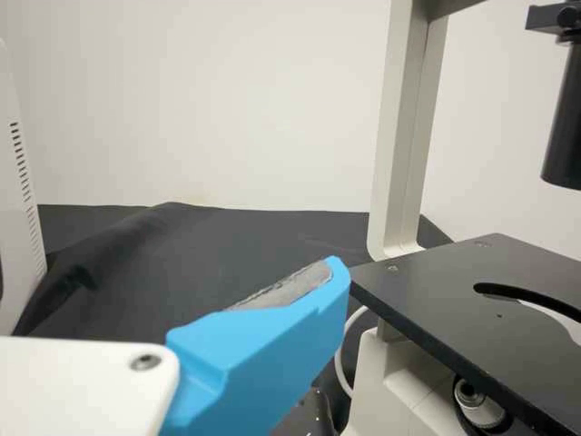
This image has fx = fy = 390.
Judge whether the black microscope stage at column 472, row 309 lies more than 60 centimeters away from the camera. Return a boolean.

false

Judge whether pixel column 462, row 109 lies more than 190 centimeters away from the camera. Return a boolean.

false

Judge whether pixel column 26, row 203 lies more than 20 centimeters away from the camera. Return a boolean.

true

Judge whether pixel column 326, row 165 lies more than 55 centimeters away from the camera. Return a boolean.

true

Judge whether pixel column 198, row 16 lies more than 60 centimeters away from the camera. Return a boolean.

true

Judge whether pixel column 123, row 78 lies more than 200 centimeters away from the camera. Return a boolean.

false

